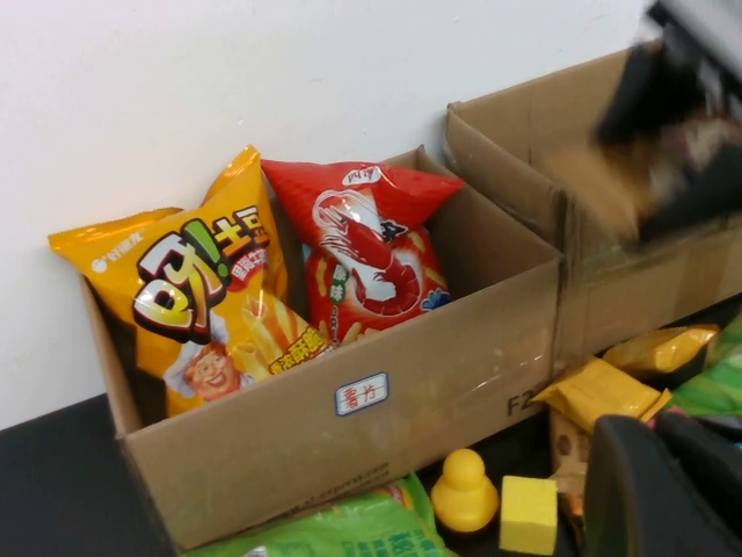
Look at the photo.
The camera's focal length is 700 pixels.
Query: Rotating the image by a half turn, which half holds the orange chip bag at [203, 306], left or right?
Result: Right.
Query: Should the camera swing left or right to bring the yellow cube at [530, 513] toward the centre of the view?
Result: Right.
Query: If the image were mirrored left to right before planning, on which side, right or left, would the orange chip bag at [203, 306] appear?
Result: Right.
